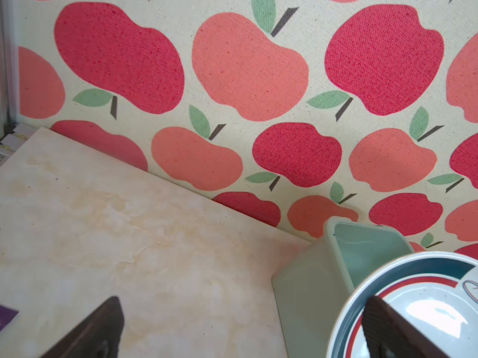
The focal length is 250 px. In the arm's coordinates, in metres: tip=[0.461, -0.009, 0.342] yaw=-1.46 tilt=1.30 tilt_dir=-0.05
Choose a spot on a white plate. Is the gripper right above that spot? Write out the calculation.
White plate: pixel (454, 298)
Spot straight below the gripper: below the picture
Gap right in the picture ≈ 0.217 m
Gap up in the picture ≈ 0.042 m
Picture right, in the arm's axes = (cos(yaw), sin(yaw)) = (cos(-1.46), sin(-1.46)) = (0.111, -0.994)
Picture up, in the arm's axes = (-sin(yaw), cos(yaw)) = (0.994, 0.111)
Move = gap right · picture right + gap up · picture up = 0.217 · (0.111, -0.994) + 0.042 · (0.994, 0.111) = (0.066, -0.211) m
New position = tip + move = (0.461, -0.009) + (0.066, -0.211) = (0.527, -0.220) m
Length of the move = √(0.066² + (-0.211)²) = 0.221 m
Lined up (within 0.02 m)? 0.221 ≥ 0.02, so no
